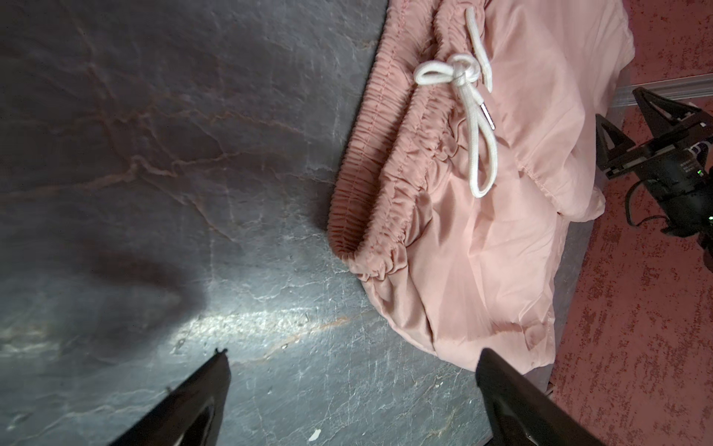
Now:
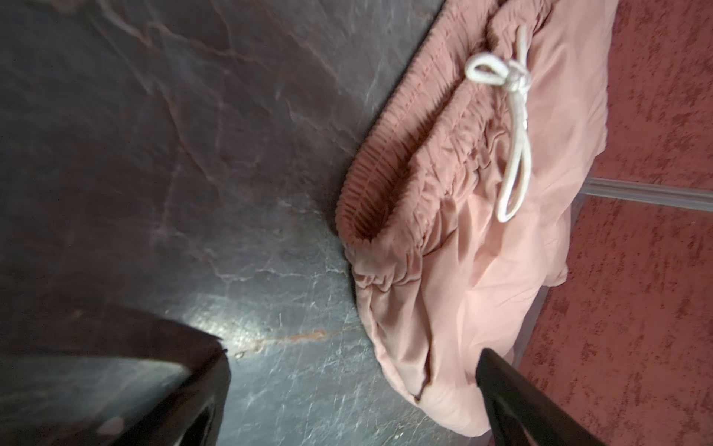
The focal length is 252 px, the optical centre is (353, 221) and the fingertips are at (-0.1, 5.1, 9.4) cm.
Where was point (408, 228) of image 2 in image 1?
[384, 233]
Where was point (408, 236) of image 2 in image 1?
[386, 239]
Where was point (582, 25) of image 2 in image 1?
out of view
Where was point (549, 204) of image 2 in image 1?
[552, 150]
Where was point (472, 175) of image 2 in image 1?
[443, 165]
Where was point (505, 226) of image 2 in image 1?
[491, 195]
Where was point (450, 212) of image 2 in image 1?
[425, 205]
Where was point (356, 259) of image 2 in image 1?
[349, 265]
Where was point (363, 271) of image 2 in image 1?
[358, 271]
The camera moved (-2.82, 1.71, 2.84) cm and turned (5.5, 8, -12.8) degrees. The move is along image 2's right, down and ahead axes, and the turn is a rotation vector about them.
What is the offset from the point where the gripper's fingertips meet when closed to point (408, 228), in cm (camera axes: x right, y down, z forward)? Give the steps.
In image 1: (384, 233)
Lens distortion: small
Without the rotation = (384, 233) rotated by (-5.5, -8, 12.8) degrees = (343, 260)
Shift in x = 343 − 408 = -65 px
Pixels from centre = 343 − 353 = -10 px
Depth = (focal length × move right − pixels from centre × move ahead) ÷ shift = (252 × (-2.82) − (-10) × 2.84) ÷ (-65) = (-710.64 − (-28.4)) ÷ (-65) = -682.24 ÷ (-65) = 10.5 cm
Right of the camera = (x − centre x) × depth ÷ focal length = (408 − 353) × 10.5 ÷ 252 = 2.3 cm
Down from the camera = (y − centre y) × depth ÷ focal length = (228 − 221) × 10.5 ÷ 252 = 0.3 cm
From the fingertips = (right, down, depth) − fingertips = (2.3, 0.3, 10.5) − (-0.1, 5.1, 9.4) = (2.4, -4.8, 1.1) cm
Would closing now pinch that exact spot? no
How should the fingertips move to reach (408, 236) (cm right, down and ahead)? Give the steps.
In image 1: (386, 239)
Lens distortion: small
Without the rotation = (386, 239) rotated by (-5.5, -8, 12.8) degrees = (344, 266)
Shift in x = 344 − 408 = -64 px
Pixels from centre = 344 − 353 = -9 px
Depth = (focal length × move right − pixels from centre × move ahead) ÷ shift = (252 × (-2.82) − (-9) × 2.84) ÷ (-64) = (-710.64 − (-25.56)) ÷ (-64) = -685.08 ÷ (-64) = 10.7 cm
Right of the camera = (x − centre x) × depth ÷ focal length = (408 − 353) × 10.7 ÷ 252 = 2.3 cm
Down from the camera = (y − centre y) × depth ÷ focal length = (236 − 221) × 10.7 ÷ 252 = 0.6 cm
From the fingertips = (right, down, depth) − fingertips = (2.3, 0.6, 10.7) − (-0.1, 5.1, 9.4) = (2.4, -4.5, 1.3) cm
Would closing now pinch that exact spot? no
